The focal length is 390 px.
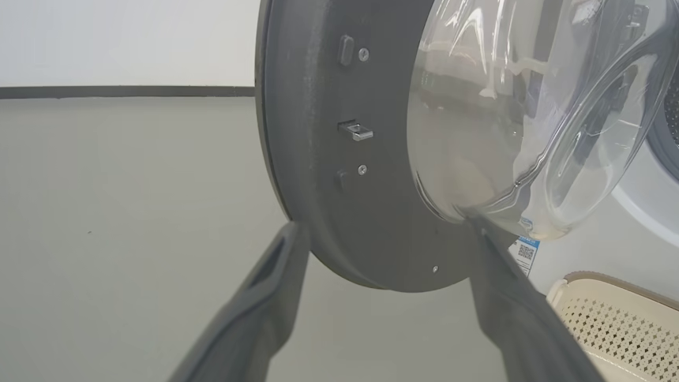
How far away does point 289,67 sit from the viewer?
0.730ft

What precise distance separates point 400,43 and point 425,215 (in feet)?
0.508

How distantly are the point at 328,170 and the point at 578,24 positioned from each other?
20.0 centimetres

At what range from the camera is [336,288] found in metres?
0.727

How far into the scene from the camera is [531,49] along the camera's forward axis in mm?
237

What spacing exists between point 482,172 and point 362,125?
0.342 feet

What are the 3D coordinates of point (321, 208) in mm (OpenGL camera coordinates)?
(-11, -12, -267)

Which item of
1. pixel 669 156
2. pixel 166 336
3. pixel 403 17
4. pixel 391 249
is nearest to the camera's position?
pixel 403 17

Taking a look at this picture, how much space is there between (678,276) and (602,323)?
13.7 centimetres

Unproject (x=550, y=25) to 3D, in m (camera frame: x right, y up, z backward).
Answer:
(0.141, 0.111, -0.234)

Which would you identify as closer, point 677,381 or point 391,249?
point 391,249

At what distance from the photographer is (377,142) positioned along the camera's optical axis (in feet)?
0.861

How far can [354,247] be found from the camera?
0.304 meters

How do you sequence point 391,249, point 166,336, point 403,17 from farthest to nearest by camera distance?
point 166,336 > point 391,249 > point 403,17

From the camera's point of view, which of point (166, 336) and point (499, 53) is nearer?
point (499, 53)

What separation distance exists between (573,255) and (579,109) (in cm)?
44.2

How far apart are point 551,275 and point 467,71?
0.545m

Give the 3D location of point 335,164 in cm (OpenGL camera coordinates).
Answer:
(-0.2, 1.7, -25.3)

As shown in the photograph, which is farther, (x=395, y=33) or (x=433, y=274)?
(x=433, y=274)

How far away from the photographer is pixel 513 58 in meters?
0.237

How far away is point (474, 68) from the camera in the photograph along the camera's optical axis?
9.64 inches

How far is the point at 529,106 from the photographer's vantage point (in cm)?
25.0

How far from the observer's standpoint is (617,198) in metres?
0.517
